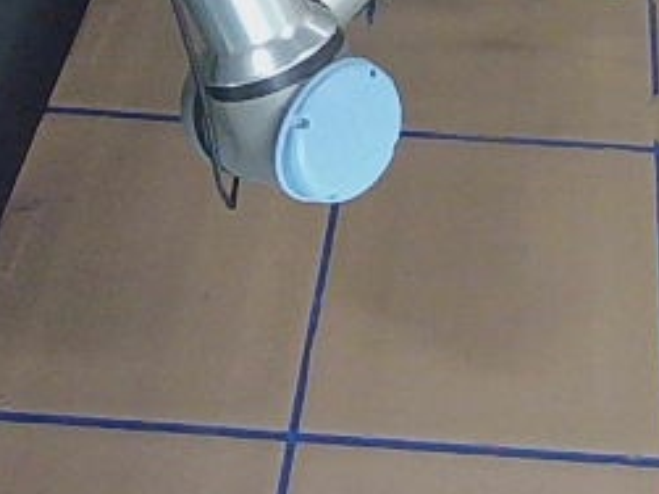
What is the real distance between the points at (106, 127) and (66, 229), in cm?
15.7
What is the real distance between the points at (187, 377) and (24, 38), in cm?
62.6
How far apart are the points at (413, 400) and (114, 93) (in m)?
0.594
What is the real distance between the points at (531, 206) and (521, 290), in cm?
11.9
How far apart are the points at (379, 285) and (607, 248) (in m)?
0.274
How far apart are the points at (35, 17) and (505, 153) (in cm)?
73.8
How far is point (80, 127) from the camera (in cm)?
125.7
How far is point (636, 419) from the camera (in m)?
1.034
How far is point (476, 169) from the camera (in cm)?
122.4
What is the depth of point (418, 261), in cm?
114.7
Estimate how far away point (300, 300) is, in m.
1.118
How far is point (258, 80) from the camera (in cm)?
72.0
